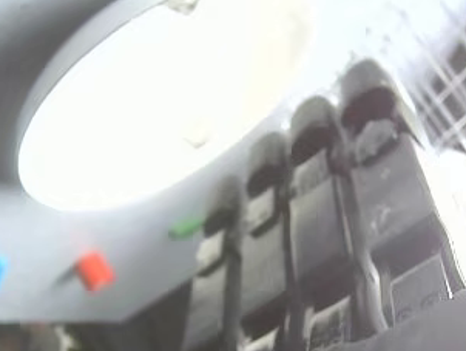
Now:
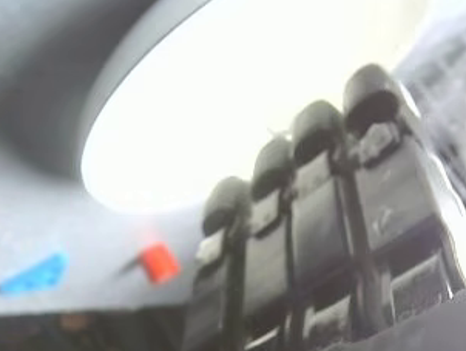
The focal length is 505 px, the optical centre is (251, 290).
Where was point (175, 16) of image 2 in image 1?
[94, 39]
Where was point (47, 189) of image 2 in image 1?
out of view
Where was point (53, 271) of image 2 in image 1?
out of view
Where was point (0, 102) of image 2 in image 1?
out of view
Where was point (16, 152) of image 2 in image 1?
out of view
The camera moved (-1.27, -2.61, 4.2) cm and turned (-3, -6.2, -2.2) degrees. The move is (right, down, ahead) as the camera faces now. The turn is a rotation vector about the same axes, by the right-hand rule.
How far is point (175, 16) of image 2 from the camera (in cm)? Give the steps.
In image 1: (94, 39)
Lens distortion: small
With the camera's turn undone = (94, 39) rotated by (3, 6.2, 2.2) degrees = (159, 7)
Shift in x = 159 - 175 = -16 px
Pixels from centre = 159 - 251 = -92 px
Depth = (focal length * move right - pixels from centre * move ahead) / shift = (505 * (-1.27) - (-92) * 4.2) / (-16) = (-641.35 - (-386.4)) / (-16) = -254.95 / (-16) = 15.9 cm
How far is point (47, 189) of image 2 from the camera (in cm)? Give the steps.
In image 1: out of view, so can't triangulate
Estimated depth ~ 27.6 cm
